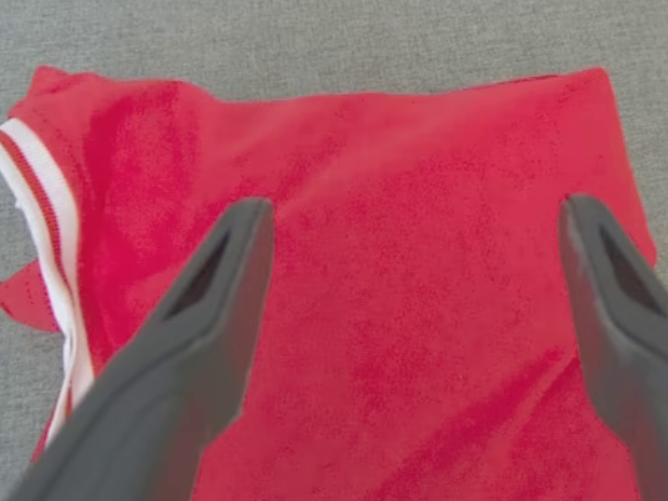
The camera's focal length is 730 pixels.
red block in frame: no
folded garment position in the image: (395, 379)
